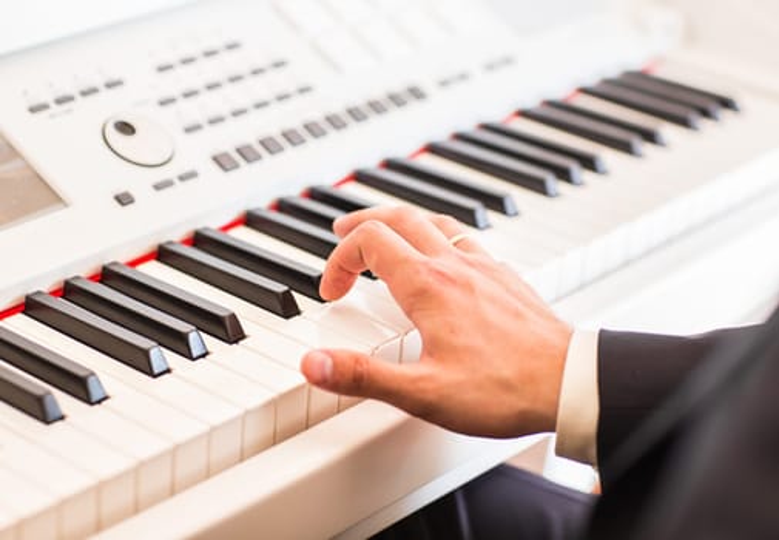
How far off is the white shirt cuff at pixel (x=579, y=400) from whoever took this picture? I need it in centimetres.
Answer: 103.6
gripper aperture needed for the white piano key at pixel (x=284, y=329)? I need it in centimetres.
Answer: 2.4
